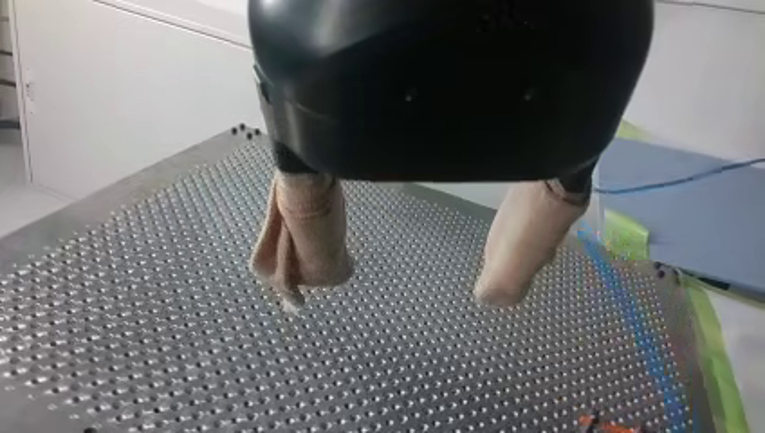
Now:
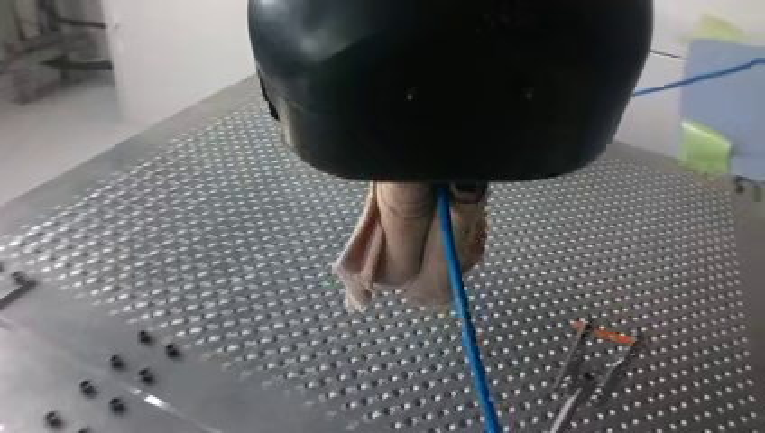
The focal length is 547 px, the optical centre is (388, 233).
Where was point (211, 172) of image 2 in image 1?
[155, 247]
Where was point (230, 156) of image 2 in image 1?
[175, 230]
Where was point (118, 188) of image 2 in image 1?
[51, 264]
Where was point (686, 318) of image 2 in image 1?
[636, 400]
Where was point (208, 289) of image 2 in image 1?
[158, 379]
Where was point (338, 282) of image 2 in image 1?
[301, 368]
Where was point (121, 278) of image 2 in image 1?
[59, 367]
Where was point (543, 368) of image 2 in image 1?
out of view
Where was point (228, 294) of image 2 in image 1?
[181, 384]
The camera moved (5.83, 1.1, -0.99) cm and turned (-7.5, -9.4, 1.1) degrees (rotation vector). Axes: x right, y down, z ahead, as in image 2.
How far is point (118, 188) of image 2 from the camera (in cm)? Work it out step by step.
Match in image 1: (51, 264)
Lens distortion: small
With the camera's turn undone = (51, 264) rotated by (7.5, 9.4, -1.1) degrees = (164, 198)
Disparity in x = 164 - 118 = 46 px
Pixels from centre = 164 - 388 = -224 px
Depth = (focal length · move right - pixels from centre · move ahead) / disparity = (547 · 5.83 - (-224) · (-0.99)) / 46 = (3189.01 - 221.76) / 46 = 2967.25 / 46 = 64.5 cm
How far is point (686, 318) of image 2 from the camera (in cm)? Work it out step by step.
Match in image 1: (636, 400)
Lens distortion: small
With the camera's turn undone = (636, 400) rotated by (7.5, 9.4, -1.1) degrees = (746, 330)
Disparity in x = 746 - 686 = 60 px
Pixels from centre = 746 - 388 = 358 px
Depth = (focal length · move right - pixels from centre · move ahead) / disparity = (547 · 5.83 - 358 · (-0.99)) / 60 = (3189.01 - (-354.42)) / 60 = 3543.43 / 60 = 59.1 cm
